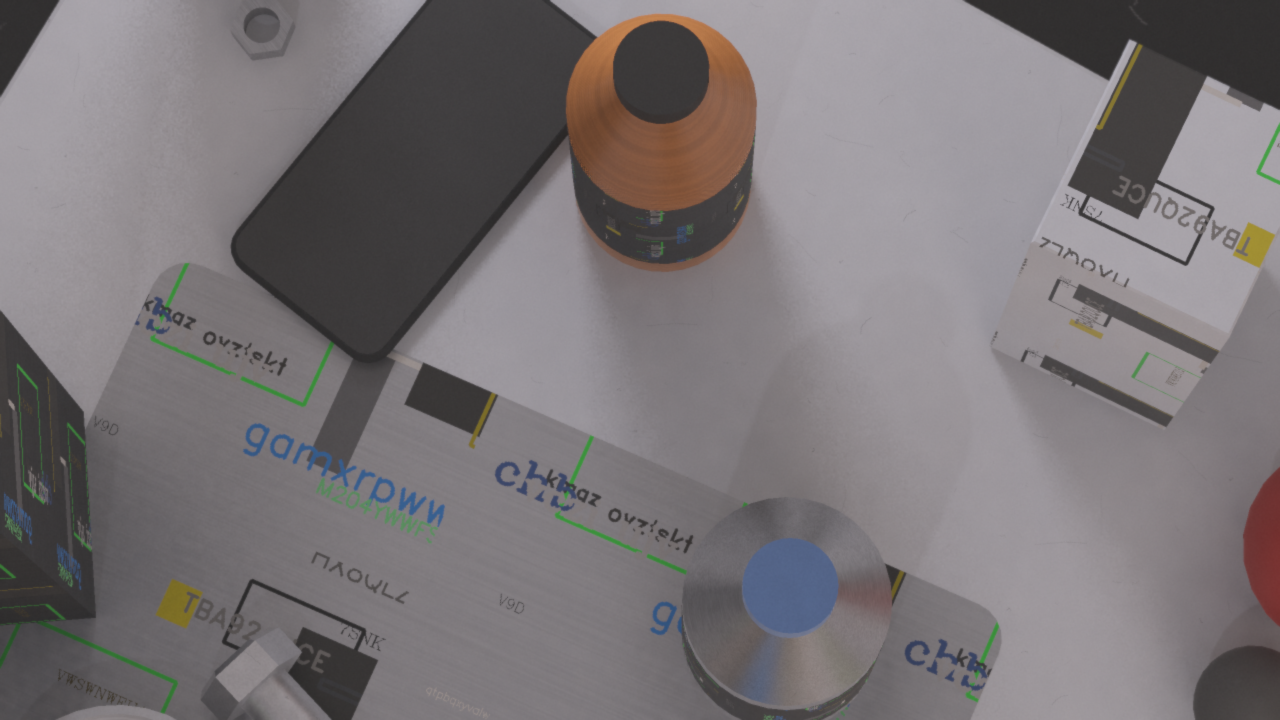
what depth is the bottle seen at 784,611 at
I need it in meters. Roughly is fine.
Approx. 1.4 m.
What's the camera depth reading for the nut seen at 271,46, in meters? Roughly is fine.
Approx. 1.6 m.
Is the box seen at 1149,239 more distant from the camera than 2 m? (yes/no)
No.
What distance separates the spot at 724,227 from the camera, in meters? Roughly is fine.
Approx. 1.5 m.
